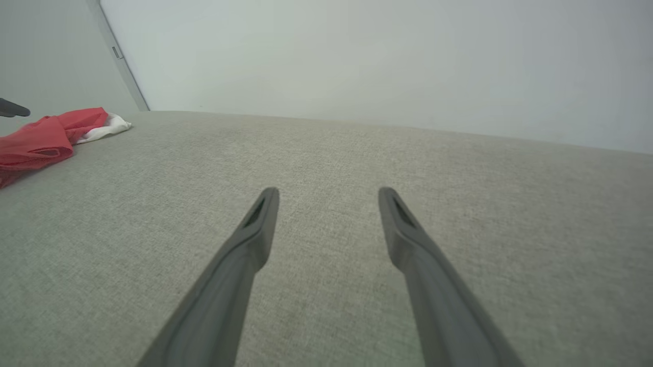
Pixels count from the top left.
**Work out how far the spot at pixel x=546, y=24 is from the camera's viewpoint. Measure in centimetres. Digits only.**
33.6

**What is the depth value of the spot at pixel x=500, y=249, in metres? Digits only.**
0.140

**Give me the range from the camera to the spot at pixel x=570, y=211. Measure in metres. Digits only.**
0.162

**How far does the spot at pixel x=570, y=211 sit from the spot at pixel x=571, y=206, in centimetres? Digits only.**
0.6

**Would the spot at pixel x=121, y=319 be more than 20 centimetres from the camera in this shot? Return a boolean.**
false

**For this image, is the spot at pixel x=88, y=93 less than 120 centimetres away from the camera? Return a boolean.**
true

